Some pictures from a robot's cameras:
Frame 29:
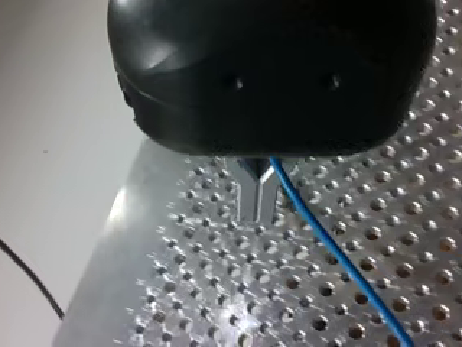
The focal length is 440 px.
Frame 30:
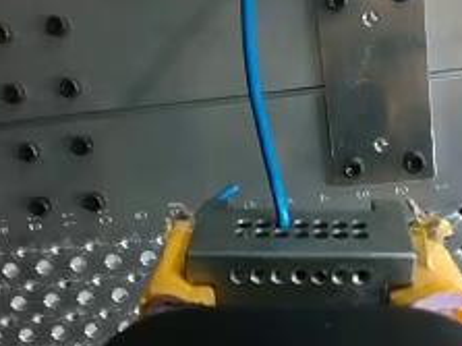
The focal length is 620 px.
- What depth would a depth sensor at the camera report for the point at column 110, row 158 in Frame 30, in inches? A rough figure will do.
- The depth of the point at column 110, row 158 in Frame 30 is 13 inches.
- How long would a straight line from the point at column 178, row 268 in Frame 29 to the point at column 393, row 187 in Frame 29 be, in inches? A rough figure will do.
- The distance from the point at column 178, row 268 in Frame 29 to the point at column 393, row 187 in Frame 29 is 6 inches.
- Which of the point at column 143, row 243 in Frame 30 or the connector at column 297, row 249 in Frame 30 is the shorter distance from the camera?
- Between the point at column 143, row 243 in Frame 30 and the connector at column 297, row 249 in Frame 30, the lens is nearest to the connector at column 297, row 249 in Frame 30.
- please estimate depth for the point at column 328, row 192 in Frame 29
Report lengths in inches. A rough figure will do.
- The depth of the point at column 328, row 192 in Frame 29 is 11 inches.
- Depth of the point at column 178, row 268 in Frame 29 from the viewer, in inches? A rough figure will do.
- In camera coordinates, the point at column 178, row 268 in Frame 29 has a depth of 12 inches.
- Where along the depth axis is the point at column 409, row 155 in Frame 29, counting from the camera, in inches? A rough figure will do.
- Seen from the camera, the point at column 409, row 155 in Frame 29 lies at a depth of 11 inches.
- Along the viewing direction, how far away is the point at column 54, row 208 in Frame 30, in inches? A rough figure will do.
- Relative to the camera, the point at column 54, row 208 in Frame 30 sits at a depth of 14 inches.
